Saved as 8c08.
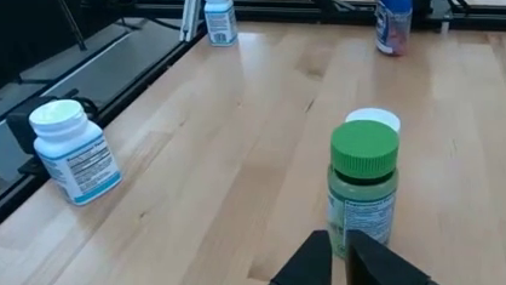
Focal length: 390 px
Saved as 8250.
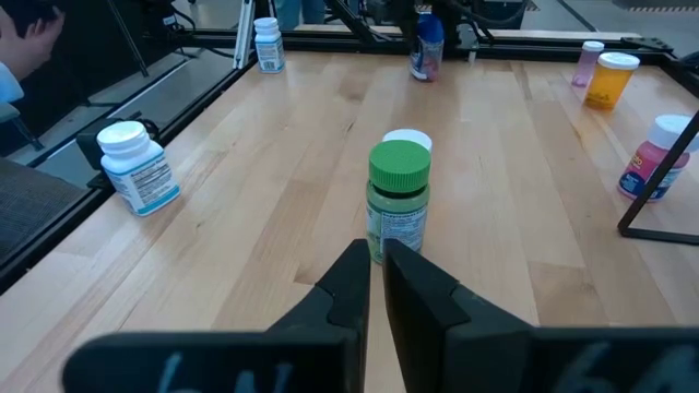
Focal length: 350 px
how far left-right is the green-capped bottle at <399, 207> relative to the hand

Right 2.5 cm

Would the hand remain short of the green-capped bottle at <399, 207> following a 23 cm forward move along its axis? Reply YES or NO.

NO

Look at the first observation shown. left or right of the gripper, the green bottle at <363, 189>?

Right

